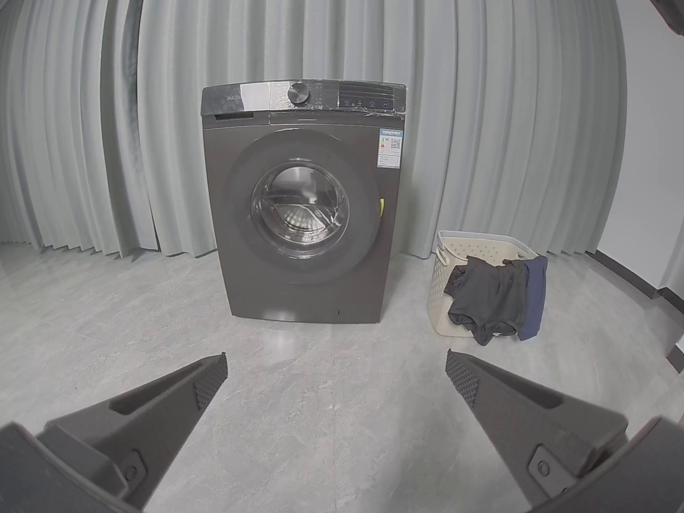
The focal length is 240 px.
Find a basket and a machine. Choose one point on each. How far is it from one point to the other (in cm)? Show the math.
Basket: at (490, 254), depth: about 89.8 cm
Machine: at (303, 158), depth: about 63.1 cm
Gap across the image: about 81.6 cm
Depth gap = 89.8 - 63.1 = 26.7 cm
Total distance = sqrt(gap across the image^2 + depth gap^2) = sqrt(81.6^2 + 26.7^2) = 85.9 cm
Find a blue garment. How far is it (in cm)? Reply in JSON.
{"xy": [535, 293], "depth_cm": 62.6}
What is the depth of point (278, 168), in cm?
66.3
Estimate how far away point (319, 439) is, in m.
0.489
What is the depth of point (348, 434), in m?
0.503
